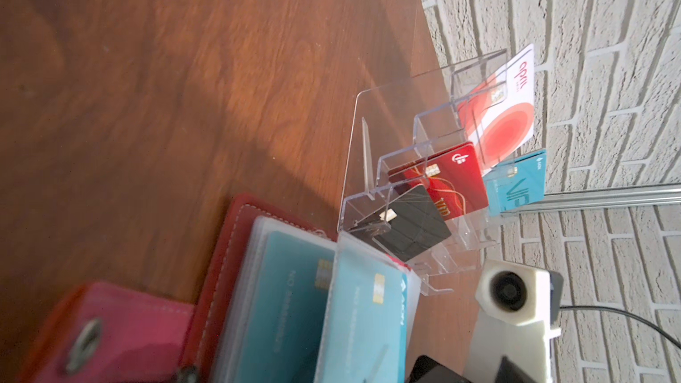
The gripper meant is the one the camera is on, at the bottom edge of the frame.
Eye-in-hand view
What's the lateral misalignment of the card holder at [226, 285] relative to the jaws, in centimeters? left by 4.3 centimeters
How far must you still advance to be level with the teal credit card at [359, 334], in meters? 0.011 meters
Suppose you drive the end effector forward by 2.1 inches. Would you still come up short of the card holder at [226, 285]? no
